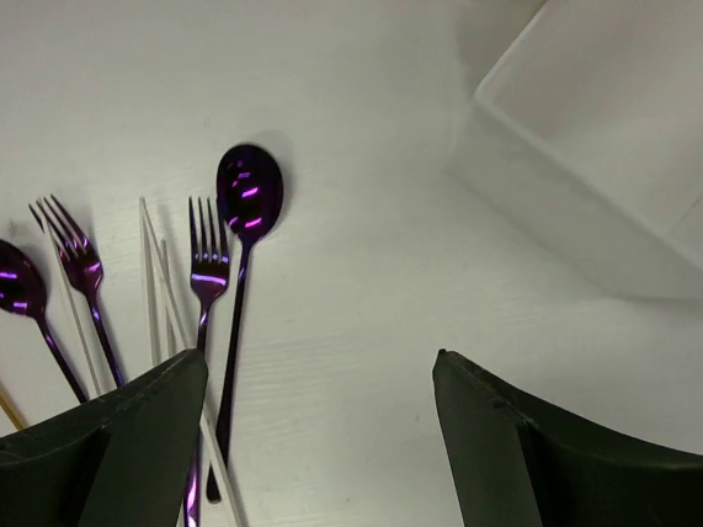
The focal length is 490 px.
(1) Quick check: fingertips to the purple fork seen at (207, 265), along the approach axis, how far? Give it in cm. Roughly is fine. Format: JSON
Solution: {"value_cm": 12}
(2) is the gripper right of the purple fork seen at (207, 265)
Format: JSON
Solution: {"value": true}
